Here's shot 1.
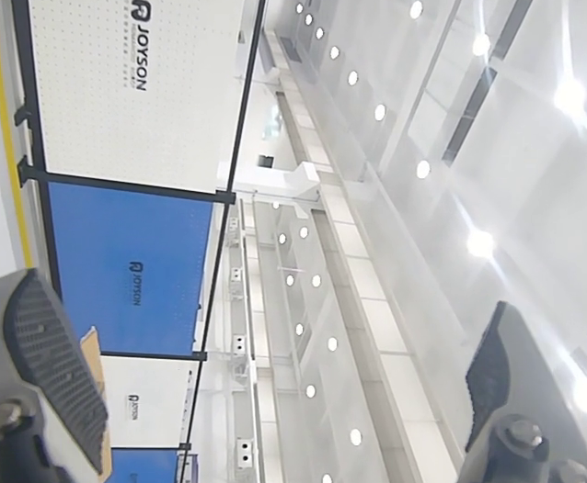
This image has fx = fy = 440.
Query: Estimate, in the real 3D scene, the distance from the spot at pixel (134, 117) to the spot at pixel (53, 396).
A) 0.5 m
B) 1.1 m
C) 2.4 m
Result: C
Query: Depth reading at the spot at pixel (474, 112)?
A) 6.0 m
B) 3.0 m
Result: A
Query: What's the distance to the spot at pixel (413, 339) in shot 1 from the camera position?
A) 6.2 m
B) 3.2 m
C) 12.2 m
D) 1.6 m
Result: A
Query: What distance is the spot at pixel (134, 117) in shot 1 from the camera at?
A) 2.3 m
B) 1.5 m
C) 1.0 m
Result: A
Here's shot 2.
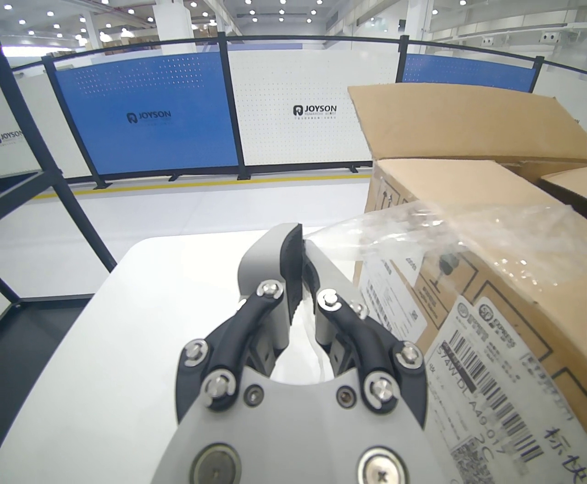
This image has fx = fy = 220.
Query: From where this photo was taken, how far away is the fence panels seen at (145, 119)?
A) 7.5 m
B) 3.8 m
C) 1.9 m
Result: C
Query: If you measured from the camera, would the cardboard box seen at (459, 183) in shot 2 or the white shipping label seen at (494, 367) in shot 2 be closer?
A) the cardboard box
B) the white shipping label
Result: B
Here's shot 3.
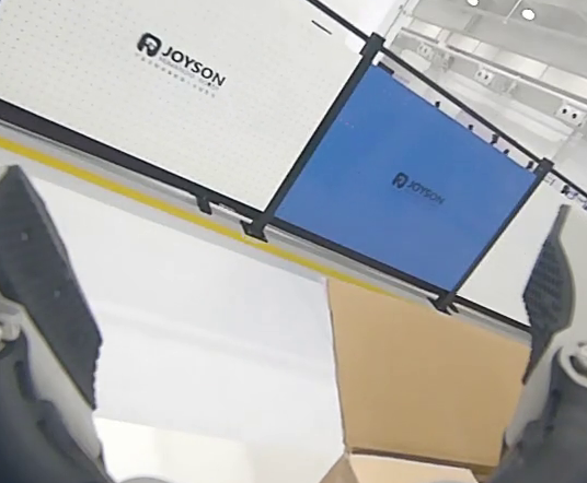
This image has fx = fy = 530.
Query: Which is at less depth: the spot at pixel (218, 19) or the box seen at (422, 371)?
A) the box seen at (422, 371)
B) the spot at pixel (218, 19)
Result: A
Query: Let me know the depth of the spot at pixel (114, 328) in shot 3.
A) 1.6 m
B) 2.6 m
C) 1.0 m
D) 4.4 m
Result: A
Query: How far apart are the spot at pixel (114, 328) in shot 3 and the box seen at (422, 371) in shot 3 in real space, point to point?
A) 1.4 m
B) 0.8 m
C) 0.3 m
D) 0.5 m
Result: A
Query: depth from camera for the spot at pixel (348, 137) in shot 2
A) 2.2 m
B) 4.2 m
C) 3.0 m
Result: A
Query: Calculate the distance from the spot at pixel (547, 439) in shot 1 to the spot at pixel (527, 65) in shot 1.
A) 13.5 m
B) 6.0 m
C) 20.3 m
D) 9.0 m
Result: B
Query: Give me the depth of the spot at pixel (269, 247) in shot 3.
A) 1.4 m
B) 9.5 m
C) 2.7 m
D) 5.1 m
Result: C
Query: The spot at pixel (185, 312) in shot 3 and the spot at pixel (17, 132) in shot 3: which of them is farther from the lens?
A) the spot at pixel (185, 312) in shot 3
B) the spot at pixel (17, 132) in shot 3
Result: B
